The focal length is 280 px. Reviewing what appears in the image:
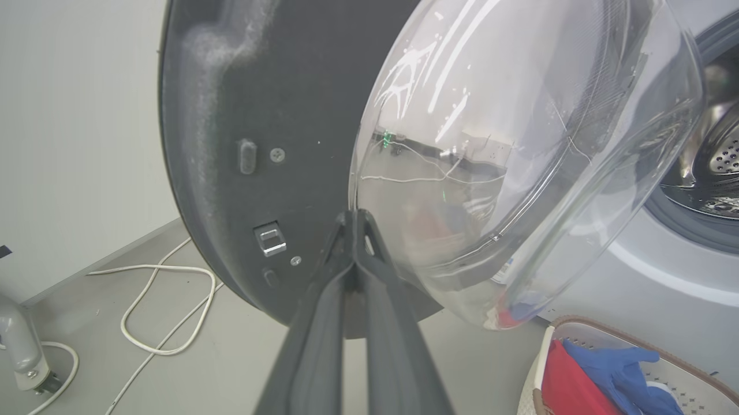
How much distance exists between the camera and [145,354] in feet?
1.883

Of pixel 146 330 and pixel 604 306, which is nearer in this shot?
pixel 604 306

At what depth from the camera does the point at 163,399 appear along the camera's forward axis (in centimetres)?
50.5

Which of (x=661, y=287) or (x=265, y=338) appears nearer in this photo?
(x=661, y=287)

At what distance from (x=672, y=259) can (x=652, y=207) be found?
0.097 m

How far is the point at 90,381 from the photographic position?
527 millimetres

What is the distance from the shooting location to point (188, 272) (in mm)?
754

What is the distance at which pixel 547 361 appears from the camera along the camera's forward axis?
441mm

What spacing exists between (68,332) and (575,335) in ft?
3.450

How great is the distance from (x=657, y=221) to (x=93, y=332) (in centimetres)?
111.4

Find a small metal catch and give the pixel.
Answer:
(270,239)

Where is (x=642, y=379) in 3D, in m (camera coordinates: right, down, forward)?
(0.381, 0.249, 0.364)

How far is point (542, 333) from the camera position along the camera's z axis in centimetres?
59.9

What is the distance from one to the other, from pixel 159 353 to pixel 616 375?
0.811 meters

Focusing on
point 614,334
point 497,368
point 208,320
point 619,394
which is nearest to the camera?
point 619,394

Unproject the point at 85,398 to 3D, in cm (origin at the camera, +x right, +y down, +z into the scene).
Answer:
(-53.2, 37.9, 50.0)

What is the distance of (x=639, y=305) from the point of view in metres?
0.466

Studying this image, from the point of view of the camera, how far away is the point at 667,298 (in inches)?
17.13
